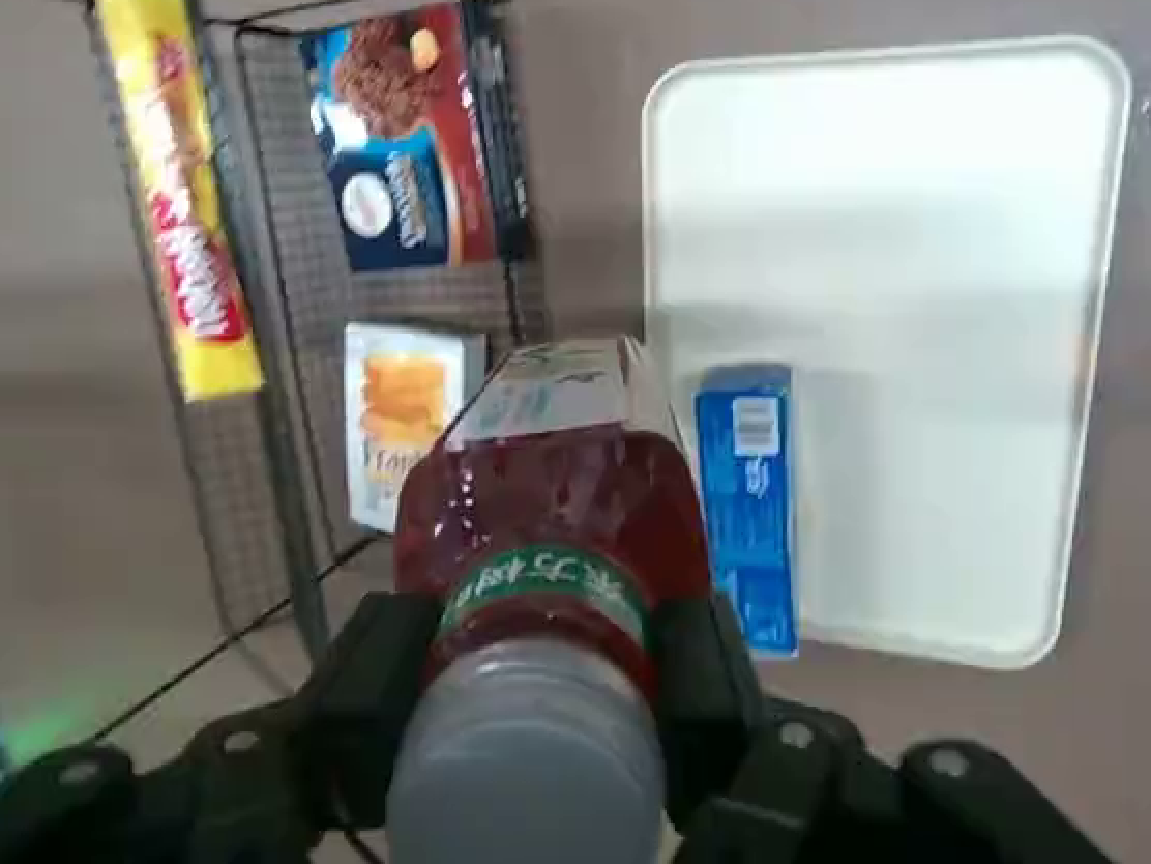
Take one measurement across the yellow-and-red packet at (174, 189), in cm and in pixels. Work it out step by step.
Physical span ≈ 3.4 cm
Endpoints: (142, 197), (215, 181)
Apparent span = √((215 - 142)² + (197 - 181)²) = 75 px
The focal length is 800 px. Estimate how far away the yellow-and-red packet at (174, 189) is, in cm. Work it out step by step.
Depth = focal length · physical span / apparent span = 800 · 3.4 / 75 = 36.3 cm
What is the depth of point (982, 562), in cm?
51.0
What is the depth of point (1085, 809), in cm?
52.8
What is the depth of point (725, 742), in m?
0.109
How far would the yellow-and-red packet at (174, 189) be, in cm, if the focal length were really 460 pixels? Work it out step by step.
Depth = focal length · physical span / apparent span = 460 · 3.4 / 75 = 20.9 cm
